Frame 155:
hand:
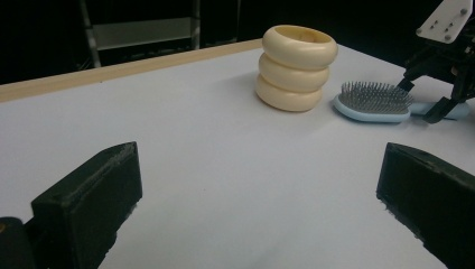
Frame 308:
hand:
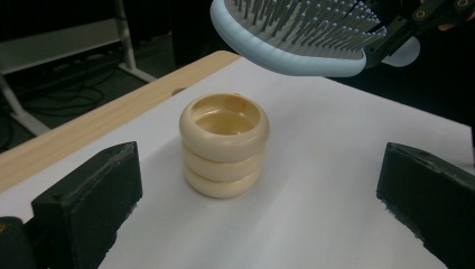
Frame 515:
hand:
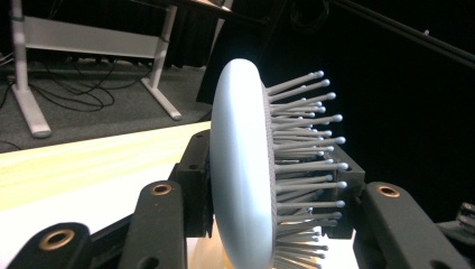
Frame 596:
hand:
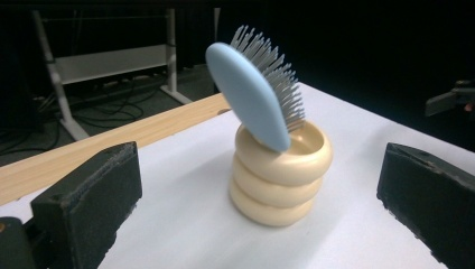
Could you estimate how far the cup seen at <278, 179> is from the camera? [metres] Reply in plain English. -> Around 0.227 meters.
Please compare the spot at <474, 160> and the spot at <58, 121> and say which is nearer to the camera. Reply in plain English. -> It looks like the spot at <474, 160> is nearer.
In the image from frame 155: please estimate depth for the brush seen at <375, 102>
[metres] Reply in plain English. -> Around 0.357 meters.
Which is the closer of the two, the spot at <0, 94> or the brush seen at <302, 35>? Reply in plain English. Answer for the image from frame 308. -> I'd say the brush seen at <302, 35>.
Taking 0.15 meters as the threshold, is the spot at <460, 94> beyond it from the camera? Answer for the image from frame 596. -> yes
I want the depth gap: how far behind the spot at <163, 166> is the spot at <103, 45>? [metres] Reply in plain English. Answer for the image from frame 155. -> by 1.235 meters
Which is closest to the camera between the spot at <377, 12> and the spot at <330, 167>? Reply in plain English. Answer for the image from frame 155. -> The spot at <330, 167> is in front.
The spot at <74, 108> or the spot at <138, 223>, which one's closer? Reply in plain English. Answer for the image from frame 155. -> Looks like the spot at <138, 223>.
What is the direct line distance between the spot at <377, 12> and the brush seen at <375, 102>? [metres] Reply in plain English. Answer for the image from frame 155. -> It's about 0.933 meters.
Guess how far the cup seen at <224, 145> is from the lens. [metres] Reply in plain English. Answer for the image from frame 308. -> Looks like 0.243 meters.
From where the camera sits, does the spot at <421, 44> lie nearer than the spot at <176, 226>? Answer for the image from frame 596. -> no
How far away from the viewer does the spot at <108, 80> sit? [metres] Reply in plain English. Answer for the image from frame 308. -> Depth: 1.702 meters.
